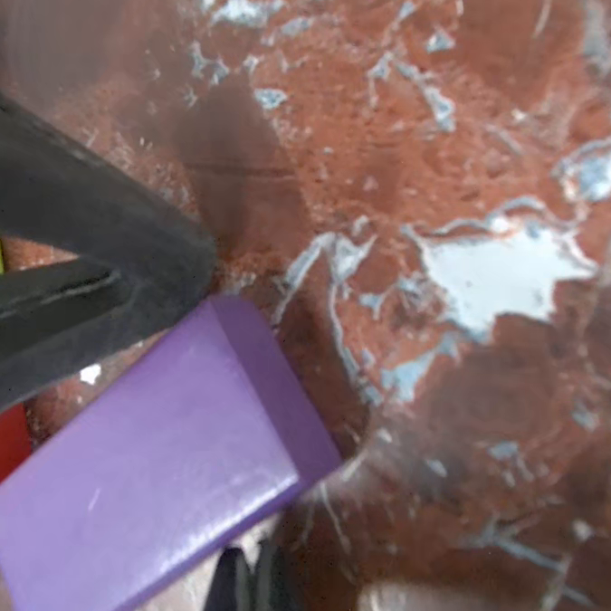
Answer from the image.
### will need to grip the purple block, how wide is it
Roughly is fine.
3cm

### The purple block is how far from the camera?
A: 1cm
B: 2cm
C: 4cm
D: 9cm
D

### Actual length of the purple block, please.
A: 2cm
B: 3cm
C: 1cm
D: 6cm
D

